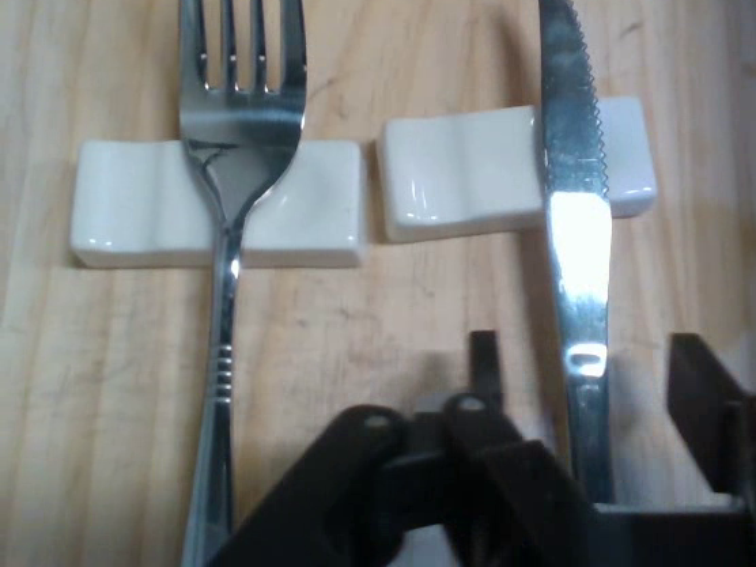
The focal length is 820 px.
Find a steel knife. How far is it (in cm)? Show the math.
Position in the image: (570, 186)
Opposite edges: (547, 236), (611, 230)
Span in the image = √((611 − 547)² + (236 − 230)²) = 64 px
Physical span ≈ 1.8 cm
Depth = focal length × physical span ÷ span in the image = 820 × 1.8 ÷ 64 = 23.1 cm
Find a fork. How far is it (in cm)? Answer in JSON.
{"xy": [238, 117], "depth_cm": 21.9}
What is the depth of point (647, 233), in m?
0.241
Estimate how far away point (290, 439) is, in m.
0.221
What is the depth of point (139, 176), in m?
0.219
